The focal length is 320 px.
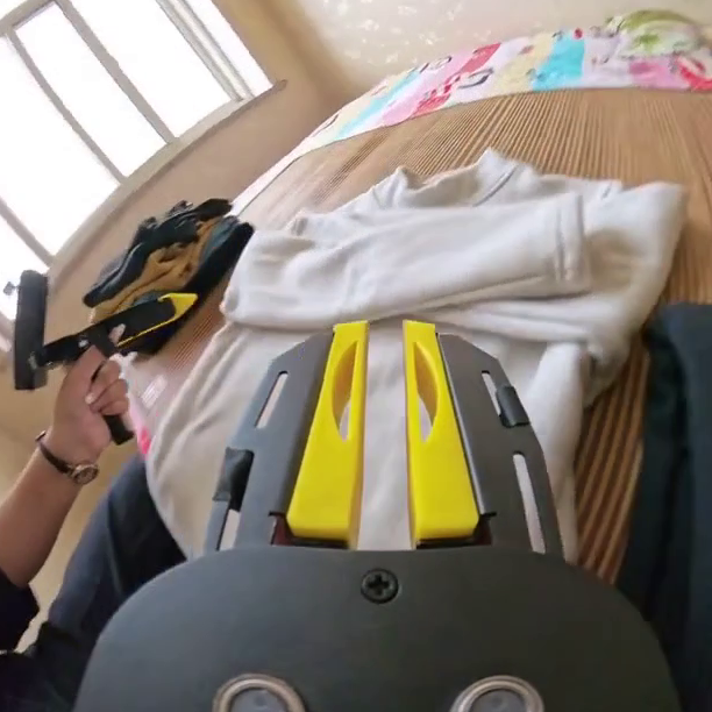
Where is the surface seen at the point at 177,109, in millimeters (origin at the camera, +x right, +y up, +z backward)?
(-939, 1218, -1231)

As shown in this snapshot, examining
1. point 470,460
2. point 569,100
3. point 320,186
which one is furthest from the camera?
point 320,186

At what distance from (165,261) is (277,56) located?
1604mm

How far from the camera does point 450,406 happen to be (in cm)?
8.5

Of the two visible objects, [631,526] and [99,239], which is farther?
[99,239]

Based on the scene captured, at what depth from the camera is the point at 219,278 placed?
2.003ft

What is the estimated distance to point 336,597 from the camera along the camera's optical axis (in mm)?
45

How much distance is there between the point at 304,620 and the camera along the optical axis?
4.2cm

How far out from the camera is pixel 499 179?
0.288m

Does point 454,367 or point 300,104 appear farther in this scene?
point 300,104

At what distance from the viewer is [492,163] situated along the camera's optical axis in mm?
304

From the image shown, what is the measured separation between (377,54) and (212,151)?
91.3cm

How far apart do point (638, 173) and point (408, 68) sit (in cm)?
144.0

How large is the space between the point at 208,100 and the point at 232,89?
0.463 ft

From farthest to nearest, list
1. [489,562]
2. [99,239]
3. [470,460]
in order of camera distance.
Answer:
[99,239]
[470,460]
[489,562]

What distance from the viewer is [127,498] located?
38.7 centimetres

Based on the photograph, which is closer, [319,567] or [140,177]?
[319,567]

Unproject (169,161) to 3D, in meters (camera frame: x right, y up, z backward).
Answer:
(-0.869, 0.862, -1.191)

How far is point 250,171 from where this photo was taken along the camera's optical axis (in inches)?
55.68

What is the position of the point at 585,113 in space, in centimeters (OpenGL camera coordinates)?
(33.1, 35.2, -31.8)

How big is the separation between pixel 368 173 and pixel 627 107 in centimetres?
45.4

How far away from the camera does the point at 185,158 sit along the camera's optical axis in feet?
4.027

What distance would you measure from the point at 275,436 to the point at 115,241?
158.0cm
